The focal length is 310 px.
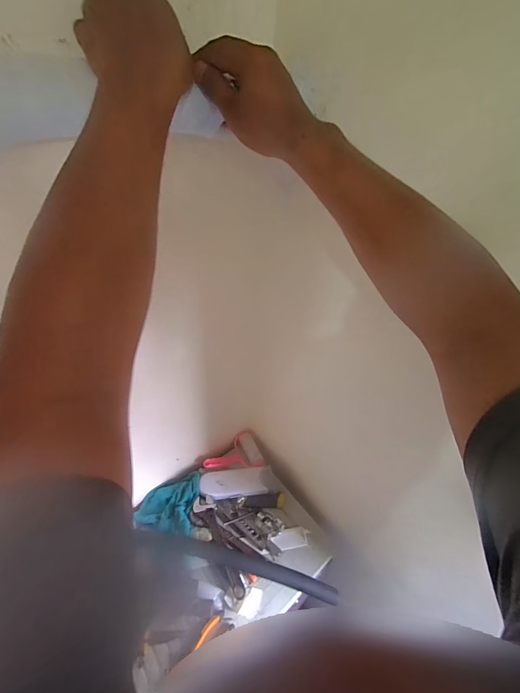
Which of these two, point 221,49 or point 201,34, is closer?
point 221,49

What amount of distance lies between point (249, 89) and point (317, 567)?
92.5cm

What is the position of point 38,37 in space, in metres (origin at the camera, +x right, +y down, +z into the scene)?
(-0.212, -0.295, 0.293)

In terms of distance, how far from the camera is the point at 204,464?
0.882 m

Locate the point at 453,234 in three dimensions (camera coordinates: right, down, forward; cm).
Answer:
(16.5, -9.5, 26.2)

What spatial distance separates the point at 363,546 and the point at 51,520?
825 millimetres

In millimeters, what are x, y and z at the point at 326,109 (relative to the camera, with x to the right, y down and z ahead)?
(93, -334, 432)

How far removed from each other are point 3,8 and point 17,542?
43.0cm

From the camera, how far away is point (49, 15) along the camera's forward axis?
29.1cm

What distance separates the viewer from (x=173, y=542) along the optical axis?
703mm

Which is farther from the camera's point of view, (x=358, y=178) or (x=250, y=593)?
(x=250, y=593)

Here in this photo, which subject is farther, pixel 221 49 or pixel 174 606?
pixel 174 606

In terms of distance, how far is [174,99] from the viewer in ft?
0.846

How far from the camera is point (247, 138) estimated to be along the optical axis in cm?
32.3

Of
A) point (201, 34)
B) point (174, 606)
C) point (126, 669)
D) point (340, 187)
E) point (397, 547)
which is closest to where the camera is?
point (126, 669)

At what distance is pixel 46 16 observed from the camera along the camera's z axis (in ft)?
0.953

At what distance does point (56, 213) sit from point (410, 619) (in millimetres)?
941

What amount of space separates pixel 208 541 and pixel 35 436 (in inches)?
27.26

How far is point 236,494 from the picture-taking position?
84.9 cm

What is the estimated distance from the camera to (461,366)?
0.255 metres

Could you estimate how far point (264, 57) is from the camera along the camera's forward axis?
300mm

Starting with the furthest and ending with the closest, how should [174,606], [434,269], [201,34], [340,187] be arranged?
[174,606] → [201,34] → [340,187] → [434,269]

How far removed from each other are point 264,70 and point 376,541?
3.035 feet
